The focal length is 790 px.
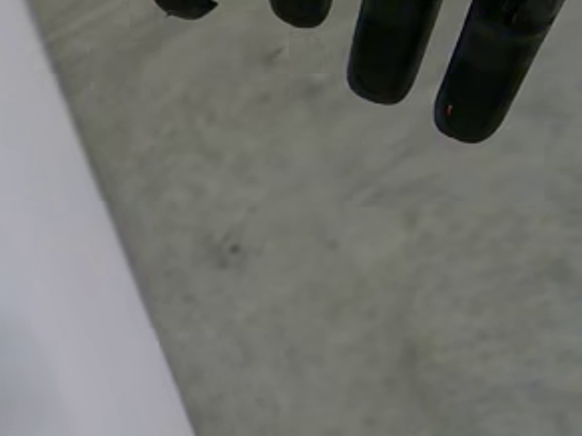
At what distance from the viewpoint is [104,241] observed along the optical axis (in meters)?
0.539

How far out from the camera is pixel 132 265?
22.28 inches

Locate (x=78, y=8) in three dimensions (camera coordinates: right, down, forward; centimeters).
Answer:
(-16.2, -16.0, 59.5)

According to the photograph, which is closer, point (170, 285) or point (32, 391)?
point (32, 391)

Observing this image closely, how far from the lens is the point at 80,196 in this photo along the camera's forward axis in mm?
533

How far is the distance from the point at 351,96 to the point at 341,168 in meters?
0.048

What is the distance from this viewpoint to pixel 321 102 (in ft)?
1.814

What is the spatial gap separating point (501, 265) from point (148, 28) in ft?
0.973

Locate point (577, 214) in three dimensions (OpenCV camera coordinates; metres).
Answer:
(0.171, -0.001, 0.515)

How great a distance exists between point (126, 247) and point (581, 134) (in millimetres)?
306

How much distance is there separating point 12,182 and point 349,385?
0.839 feet

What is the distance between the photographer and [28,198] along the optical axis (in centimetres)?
46.1

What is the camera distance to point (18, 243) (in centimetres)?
42.9

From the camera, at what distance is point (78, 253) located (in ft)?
1.621

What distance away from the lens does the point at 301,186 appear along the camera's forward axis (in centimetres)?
55.0

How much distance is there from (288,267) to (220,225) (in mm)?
57

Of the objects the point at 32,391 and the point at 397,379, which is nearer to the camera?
the point at 32,391

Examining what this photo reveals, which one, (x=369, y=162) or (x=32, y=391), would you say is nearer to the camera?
(x=32, y=391)

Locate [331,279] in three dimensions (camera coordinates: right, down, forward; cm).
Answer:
(2.6, 4.2, 54.0)

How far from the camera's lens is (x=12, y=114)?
487 millimetres

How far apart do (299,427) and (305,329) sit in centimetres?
6.7
